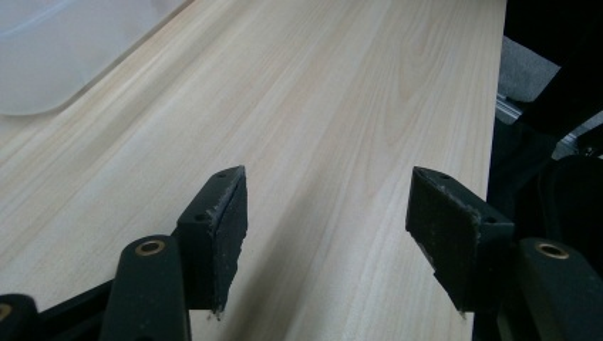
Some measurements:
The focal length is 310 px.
In this image, the depth of the point at (310,220) is roughly 153 mm.
The estimated depth of the tub near (43,64) from the camera is 119 mm.
The estimated depth of the point at (370,226) from the camera is 159 mm.
Between the point at (300,222) and the point at (507,232), the one that lies farther from the camera is the point at (300,222).
The distance separating the point at (370,226) and the tub near (43,64) is roughly 158 mm.
